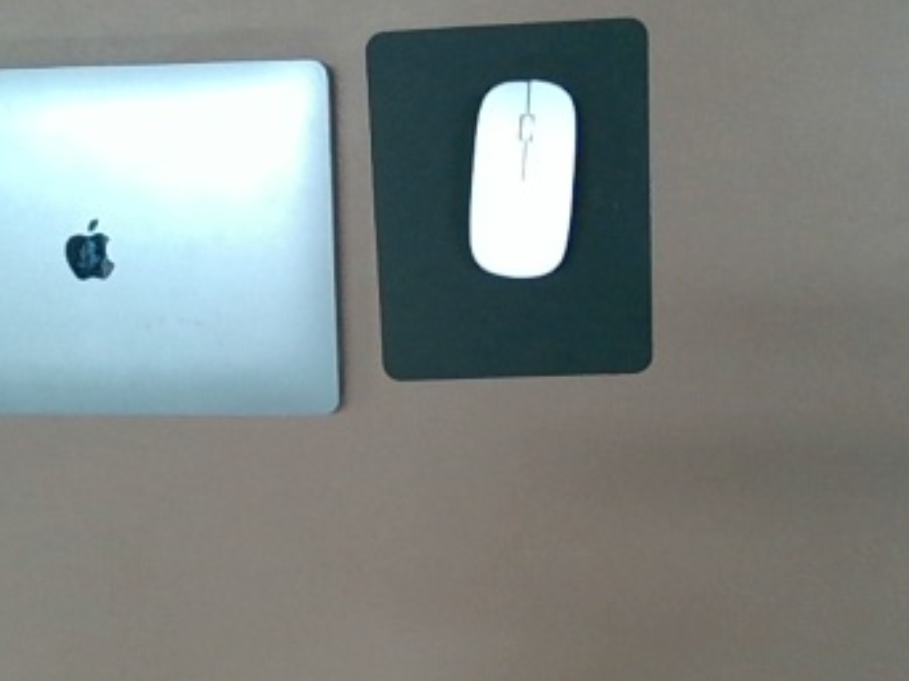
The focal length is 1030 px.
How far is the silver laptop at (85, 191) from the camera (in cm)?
63.2
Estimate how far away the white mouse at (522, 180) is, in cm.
59.8
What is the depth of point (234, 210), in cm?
61.7
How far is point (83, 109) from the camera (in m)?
0.613
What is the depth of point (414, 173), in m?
0.616
